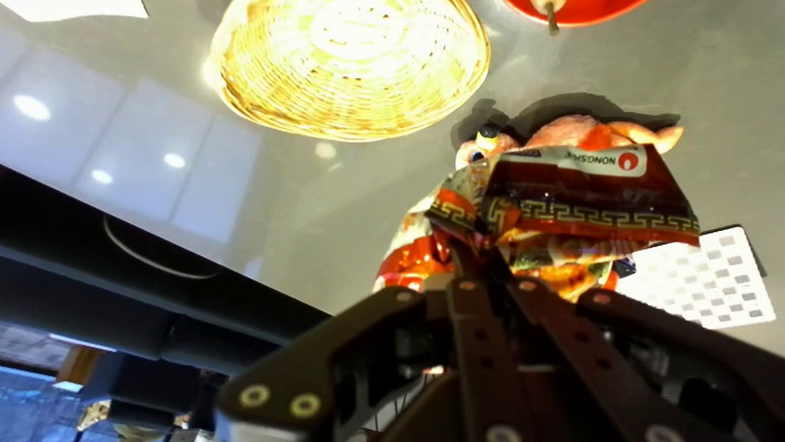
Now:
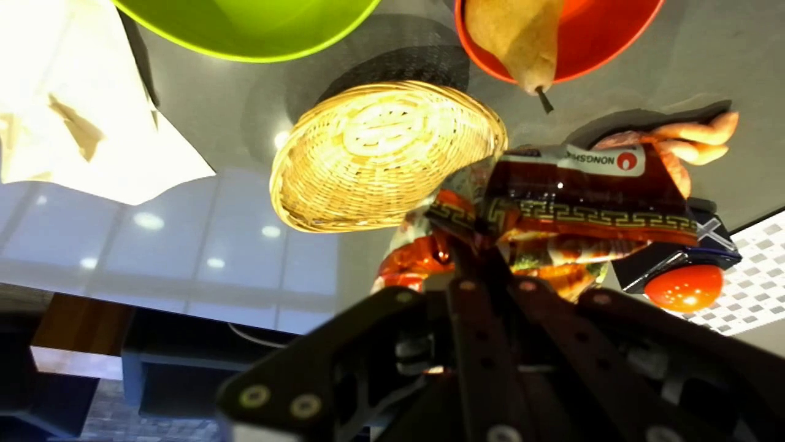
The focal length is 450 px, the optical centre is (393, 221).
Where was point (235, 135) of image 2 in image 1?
out of view
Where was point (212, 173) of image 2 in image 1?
[144, 15]
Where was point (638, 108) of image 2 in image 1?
[603, 96]
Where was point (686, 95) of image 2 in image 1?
[647, 97]
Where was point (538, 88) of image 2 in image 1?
[549, 5]
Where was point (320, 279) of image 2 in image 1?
[232, 189]
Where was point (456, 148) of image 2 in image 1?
[426, 74]
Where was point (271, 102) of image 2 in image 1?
out of view
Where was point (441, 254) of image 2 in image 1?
moved
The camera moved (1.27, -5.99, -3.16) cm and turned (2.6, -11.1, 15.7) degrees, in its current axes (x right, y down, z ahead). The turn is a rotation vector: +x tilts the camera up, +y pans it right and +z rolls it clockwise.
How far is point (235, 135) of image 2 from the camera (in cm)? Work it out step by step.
In image 1: out of view, so can't triangulate
Estimated depth ≈ 45.2 cm
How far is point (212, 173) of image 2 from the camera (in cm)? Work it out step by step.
In image 1: (144, 15)
Lens distortion: small
Corrected for the turn = (144, 15) rotated by (-2.6, 11.1, -15.7) degrees = (212, 112)
Shift in y = 112 - 173 = -61 px
Pixels from centre = 112 - 221 = -109 px
Depth = (focal length × move down - pixels from centre × move ahead) / shift = (450 × (-5.99) - (-109) × (-3.16)) / (-61) = (-2695.5 - 344.44) / (-61) = -3039.94 / (-61) = 49.8 cm
